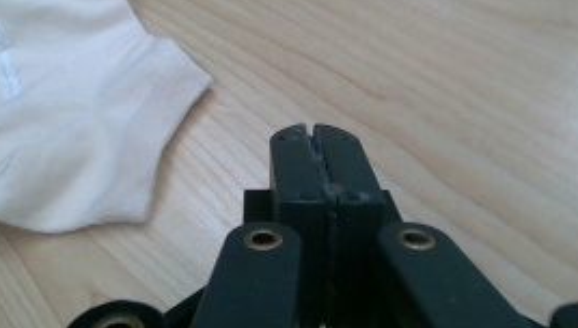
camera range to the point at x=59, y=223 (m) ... 0.161
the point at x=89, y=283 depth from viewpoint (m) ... 0.150
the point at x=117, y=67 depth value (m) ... 0.205
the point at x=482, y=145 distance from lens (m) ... 0.178
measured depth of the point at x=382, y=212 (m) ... 0.078
